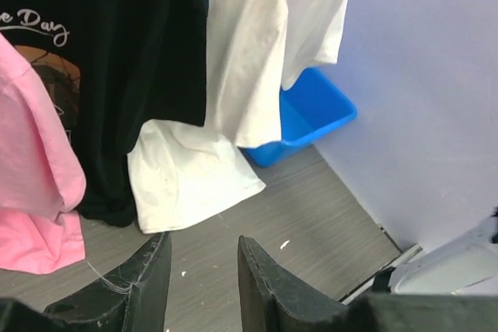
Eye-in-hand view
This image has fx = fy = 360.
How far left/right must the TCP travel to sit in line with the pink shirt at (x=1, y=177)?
For the pink shirt: 20.7 cm to the left.

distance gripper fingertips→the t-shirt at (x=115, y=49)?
33.3 cm from the fingertips.

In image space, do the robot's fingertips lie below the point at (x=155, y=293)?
No.

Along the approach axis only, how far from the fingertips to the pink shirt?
The pink shirt: 16.2 cm.

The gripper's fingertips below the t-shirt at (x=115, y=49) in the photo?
Yes.

